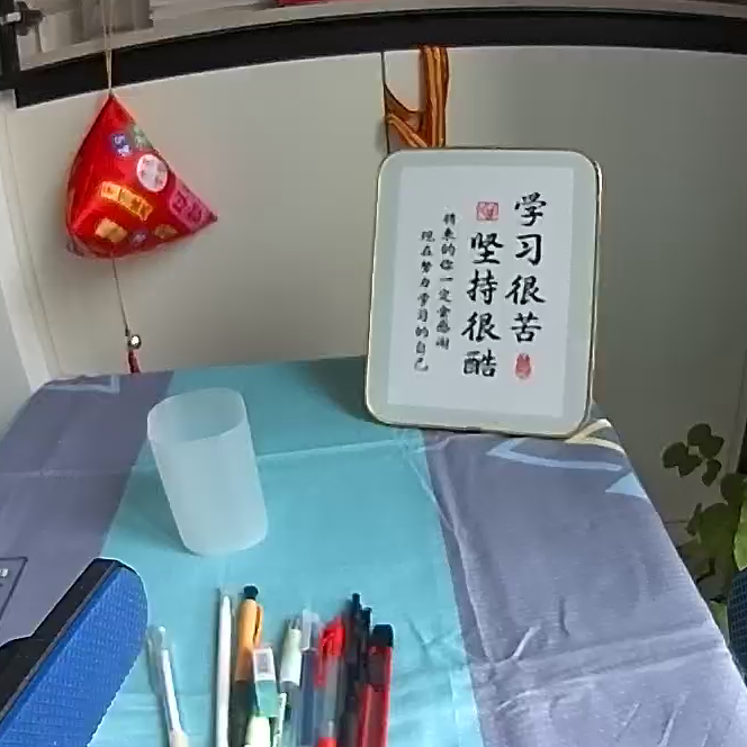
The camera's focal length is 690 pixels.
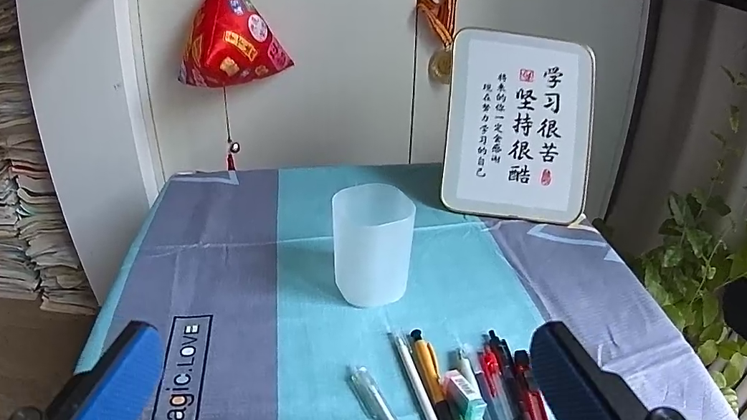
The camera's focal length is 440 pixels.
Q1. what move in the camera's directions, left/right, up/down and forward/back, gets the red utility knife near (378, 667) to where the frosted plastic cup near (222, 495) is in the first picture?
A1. 110 millimeters left, 81 millimeters up, 82 millimeters forward.

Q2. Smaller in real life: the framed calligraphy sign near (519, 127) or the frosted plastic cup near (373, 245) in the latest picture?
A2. The frosted plastic cup.

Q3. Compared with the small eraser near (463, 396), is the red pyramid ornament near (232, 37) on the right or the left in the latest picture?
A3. Left.

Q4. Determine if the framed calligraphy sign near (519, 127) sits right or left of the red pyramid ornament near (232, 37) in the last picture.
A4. Right.

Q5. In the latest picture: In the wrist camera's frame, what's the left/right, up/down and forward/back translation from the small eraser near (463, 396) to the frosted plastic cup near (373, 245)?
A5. 64 millimeters left, 106 millimeters up, 81 millimeters forward.

